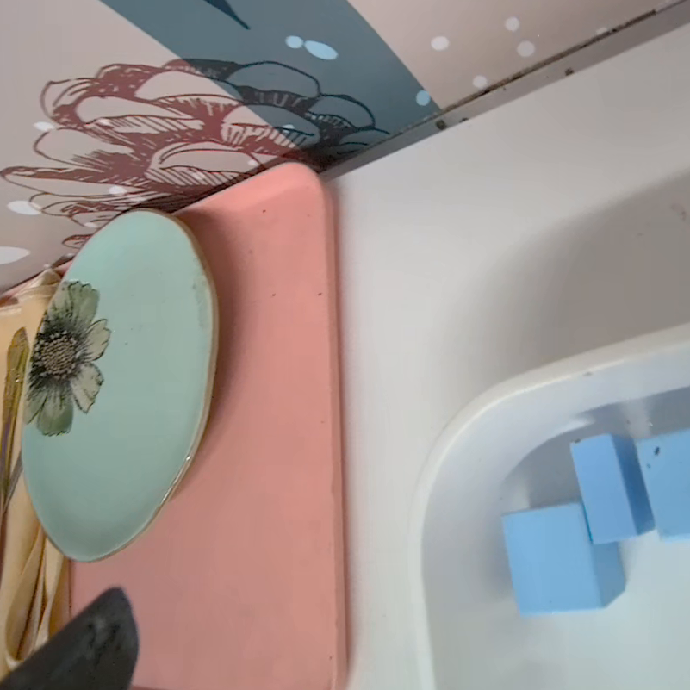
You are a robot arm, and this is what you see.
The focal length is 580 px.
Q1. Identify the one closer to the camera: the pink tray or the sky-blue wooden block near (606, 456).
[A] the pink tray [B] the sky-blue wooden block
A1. B

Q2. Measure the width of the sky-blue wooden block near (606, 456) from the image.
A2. 0.020 metres

